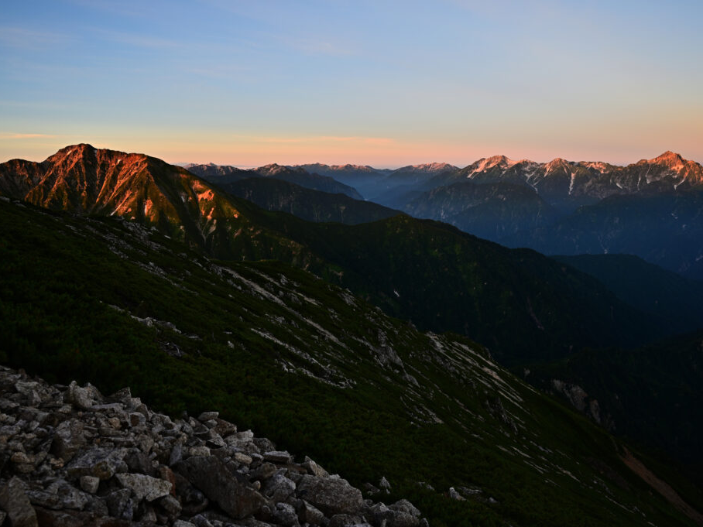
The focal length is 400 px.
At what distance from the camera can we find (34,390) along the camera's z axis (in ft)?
48.7

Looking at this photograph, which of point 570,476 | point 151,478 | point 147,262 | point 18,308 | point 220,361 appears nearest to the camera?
point 151,478

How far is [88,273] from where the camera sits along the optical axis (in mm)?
34858

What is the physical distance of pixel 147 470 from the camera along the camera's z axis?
494 inches

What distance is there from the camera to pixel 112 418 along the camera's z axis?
14.6 m

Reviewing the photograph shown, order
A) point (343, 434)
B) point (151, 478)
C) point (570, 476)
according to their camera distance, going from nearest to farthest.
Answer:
point (151, 478) < point (343, 434) < point (570, 476)

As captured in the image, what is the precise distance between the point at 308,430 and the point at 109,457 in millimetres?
13214

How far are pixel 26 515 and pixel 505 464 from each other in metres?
43.6

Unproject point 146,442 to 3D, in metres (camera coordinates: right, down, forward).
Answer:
(-6.77, 5.95, 13.61)

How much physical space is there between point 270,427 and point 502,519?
51.6 feet

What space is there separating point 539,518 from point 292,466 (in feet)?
80.3

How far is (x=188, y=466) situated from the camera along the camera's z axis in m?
13.6

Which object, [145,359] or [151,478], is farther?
[145,359]

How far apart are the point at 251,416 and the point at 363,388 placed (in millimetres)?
28368

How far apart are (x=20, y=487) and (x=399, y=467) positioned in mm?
20220

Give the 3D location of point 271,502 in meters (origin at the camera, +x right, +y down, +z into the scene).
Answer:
(-2.74, 8.24, 13.93)

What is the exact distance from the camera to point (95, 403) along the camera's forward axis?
1571cm

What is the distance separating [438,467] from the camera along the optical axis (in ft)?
102

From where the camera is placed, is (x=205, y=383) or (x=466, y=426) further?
(x=466, y=426)

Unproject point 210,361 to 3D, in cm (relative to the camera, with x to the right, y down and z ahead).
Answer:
(-1024, 718, 2983)

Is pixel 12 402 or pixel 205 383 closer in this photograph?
pixel 12 402

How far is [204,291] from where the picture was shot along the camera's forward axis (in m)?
56.3

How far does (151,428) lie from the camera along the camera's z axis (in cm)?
1529
